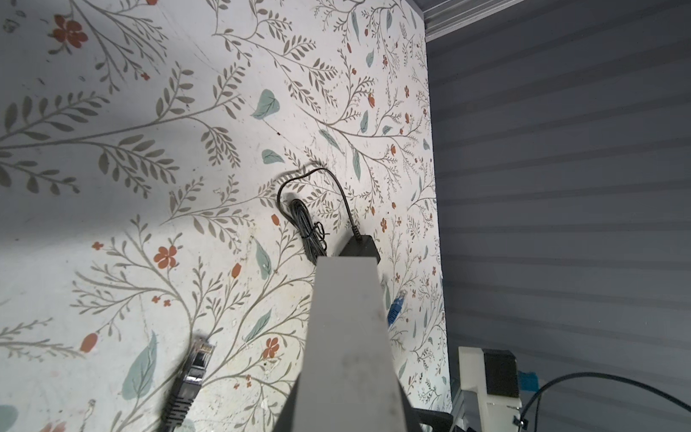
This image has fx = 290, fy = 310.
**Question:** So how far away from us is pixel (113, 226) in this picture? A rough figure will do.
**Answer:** 15cm

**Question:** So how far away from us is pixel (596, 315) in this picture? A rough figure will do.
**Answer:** 49cm

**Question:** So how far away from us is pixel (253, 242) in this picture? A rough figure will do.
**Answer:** 22cm

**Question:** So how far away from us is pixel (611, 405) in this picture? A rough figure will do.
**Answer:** 48cm

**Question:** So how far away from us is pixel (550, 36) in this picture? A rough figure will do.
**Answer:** 49cm

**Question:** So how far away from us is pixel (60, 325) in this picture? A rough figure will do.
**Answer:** 13cm

